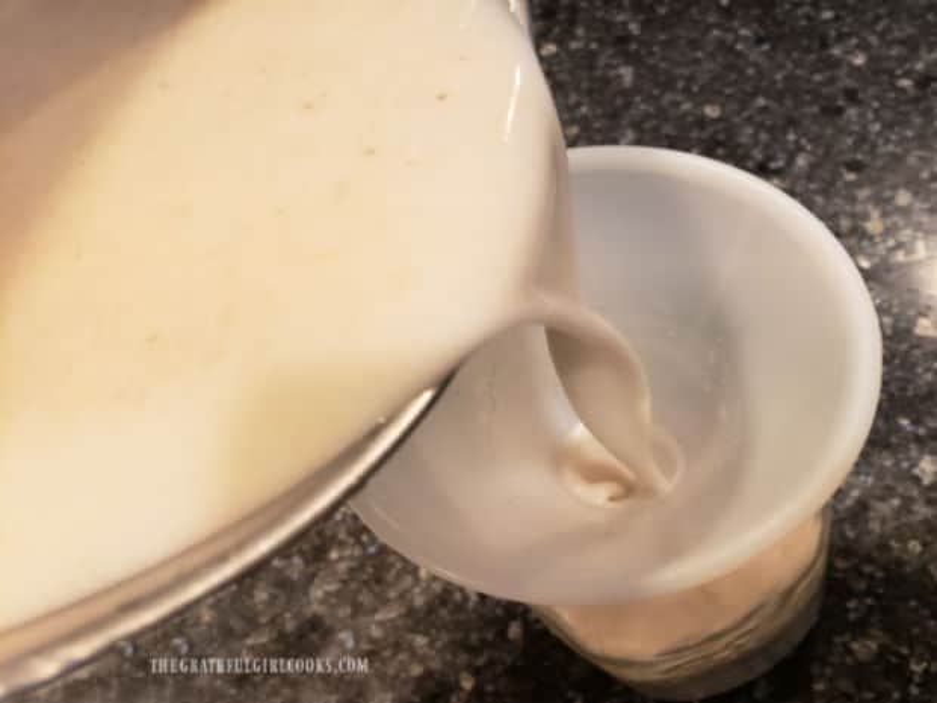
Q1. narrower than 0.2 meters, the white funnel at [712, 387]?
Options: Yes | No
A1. Yes

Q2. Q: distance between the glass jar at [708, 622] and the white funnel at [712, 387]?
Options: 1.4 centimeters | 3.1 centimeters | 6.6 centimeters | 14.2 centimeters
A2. 6.6 centimeters

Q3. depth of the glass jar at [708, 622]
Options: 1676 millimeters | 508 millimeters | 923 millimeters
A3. 508 millimeters

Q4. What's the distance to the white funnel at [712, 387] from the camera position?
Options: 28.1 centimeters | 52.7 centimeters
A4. 52.7 centimeters

